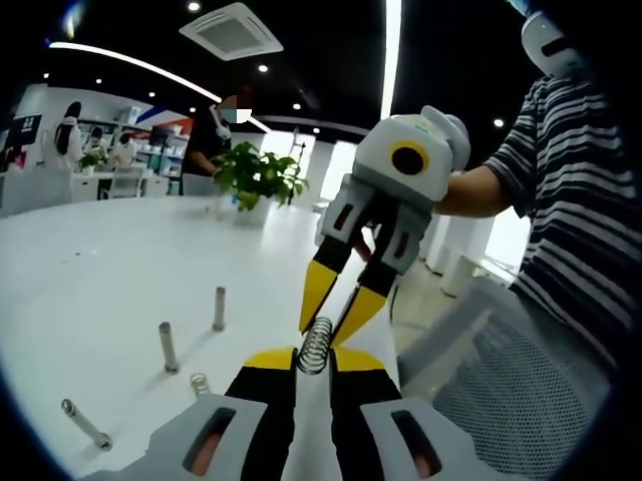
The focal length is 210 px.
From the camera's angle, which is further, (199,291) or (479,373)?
(199,291)

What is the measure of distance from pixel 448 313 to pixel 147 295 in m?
0.42

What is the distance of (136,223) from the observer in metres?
0.47

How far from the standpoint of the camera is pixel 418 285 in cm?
326.9

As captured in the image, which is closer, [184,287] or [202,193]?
[184,287]

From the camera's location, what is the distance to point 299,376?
19.7cm

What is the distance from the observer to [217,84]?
9.722ft

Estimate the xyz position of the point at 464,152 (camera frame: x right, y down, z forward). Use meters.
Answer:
(0.111, -0.072, 0.120)

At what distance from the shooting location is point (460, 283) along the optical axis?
118.43 inches

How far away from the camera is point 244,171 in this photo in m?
0.76

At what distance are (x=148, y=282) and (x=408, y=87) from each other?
3454 millimetres

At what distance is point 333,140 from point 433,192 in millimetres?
5376

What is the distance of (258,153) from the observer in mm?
766

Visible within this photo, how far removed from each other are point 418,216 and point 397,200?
2.2cm

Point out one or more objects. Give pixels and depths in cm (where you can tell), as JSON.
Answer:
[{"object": "potted plant", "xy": [256, 175], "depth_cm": 76.2}, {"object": "pins", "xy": [168, 346], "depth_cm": 13.7}, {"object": "spring", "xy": [318, 340], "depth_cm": 12.1}, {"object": "striped shirt", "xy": [562, 200]}]

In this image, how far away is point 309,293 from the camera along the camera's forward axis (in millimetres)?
136

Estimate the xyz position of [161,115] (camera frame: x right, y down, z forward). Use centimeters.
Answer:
(-350.0, -296.2, 306.4)

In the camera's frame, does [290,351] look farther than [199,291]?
No
